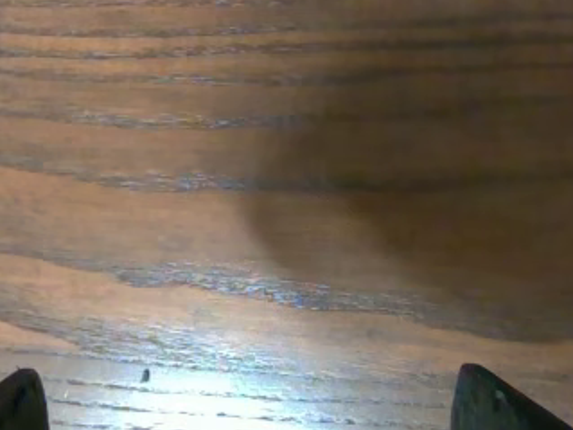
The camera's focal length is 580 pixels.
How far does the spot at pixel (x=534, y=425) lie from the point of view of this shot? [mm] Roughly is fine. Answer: 76
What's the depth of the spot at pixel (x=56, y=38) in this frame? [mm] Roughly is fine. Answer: 160
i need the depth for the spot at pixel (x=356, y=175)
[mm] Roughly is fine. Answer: 149
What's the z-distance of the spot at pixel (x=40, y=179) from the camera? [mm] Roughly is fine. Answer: 161
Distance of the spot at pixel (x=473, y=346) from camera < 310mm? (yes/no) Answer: yes
